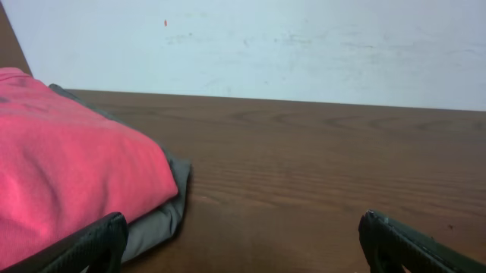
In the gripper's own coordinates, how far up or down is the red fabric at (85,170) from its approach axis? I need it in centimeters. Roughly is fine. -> Down by 4 cm.
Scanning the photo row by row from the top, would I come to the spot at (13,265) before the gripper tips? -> No.
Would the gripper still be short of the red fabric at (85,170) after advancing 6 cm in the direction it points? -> Yes.
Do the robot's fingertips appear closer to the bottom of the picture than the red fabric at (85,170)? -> Yes.
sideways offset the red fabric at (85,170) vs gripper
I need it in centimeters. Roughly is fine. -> Left by 13 cm.
